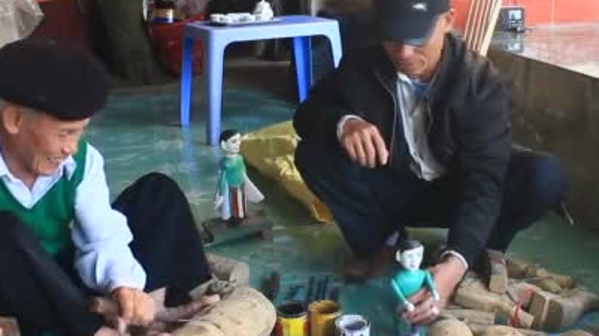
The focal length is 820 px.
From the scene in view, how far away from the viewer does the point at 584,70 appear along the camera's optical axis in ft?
8.15

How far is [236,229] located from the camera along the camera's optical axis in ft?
7.85

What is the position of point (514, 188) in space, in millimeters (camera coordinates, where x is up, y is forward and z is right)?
(-51, 1976, 520)

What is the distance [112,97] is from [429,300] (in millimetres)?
3375

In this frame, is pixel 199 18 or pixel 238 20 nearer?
pixel 238 20

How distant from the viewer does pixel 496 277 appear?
6.07 ft

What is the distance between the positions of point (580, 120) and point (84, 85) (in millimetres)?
1661

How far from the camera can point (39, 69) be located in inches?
51.1

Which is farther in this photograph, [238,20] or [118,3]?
[118,3]

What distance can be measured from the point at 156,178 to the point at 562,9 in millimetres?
2463

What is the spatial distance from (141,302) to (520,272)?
39.5 inches

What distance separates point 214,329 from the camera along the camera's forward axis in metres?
1.56

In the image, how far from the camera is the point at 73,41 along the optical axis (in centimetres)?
534

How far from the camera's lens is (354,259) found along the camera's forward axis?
85.1 inches

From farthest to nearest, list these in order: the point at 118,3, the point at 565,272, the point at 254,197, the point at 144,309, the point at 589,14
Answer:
the point at 118,3
the point at 589,14
the point at 254,197
the point at 565,272
the point at 144,309

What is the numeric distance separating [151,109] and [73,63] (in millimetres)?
2981

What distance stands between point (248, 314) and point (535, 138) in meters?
1.48

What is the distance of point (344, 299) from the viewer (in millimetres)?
1958

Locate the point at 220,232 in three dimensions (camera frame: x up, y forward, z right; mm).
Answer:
(-188, 2383, -231)

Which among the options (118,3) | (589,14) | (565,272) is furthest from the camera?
(118,3)

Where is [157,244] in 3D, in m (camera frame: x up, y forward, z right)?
(-0.16, 1.67, -0.29)

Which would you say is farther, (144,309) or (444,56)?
(444,56)

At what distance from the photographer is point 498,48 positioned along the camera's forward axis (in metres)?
3.02
